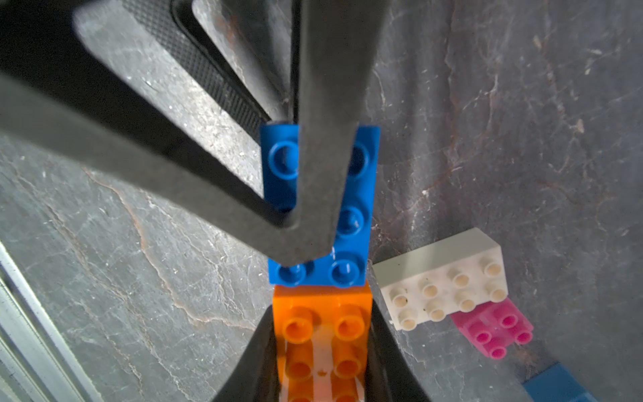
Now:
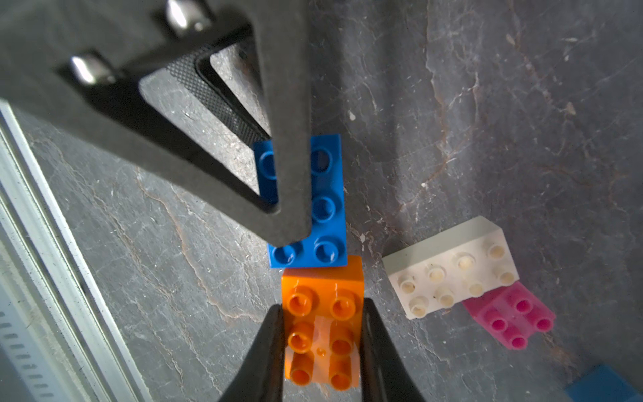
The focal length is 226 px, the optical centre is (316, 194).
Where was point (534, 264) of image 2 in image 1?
[517, 276]
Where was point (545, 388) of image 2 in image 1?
[506, 384]
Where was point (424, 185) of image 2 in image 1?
[425, 193]
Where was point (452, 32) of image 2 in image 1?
[479, 24]
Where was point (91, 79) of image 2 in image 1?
moved
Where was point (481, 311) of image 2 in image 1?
[466, 323]
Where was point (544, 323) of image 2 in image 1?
[524, 336]
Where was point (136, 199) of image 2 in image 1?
[79, 184]
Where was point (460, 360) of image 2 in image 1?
[436, 361]
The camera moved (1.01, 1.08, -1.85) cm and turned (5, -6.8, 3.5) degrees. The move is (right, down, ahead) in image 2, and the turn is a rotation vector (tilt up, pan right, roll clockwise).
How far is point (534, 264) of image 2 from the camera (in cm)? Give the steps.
Same point in image 1: (517, 276)
Lens distortion: small
Corrected for the turn = (517, 276) rotated by (-5, 6.8, -3.5) degrees = (587, 296)
Disparity in x = 587 - 534 = 53 px
Pixels from centre = 587 - 316 = 271 px
Depth = (focal length * move right - pixels from centre * move ahead) / disparity = (226 * 1.01 - 271 * (-1.85)) / 53 = (228.26 - (-501.35)) / 53 = 729.61 / 53 = 13.8 cm
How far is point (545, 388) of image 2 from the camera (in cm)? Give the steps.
Same point in image 1: (506, 384)
Lens distortion: small, but non-square pixels can throw off triangulation
Depth by eye ≈ 16.0 cm
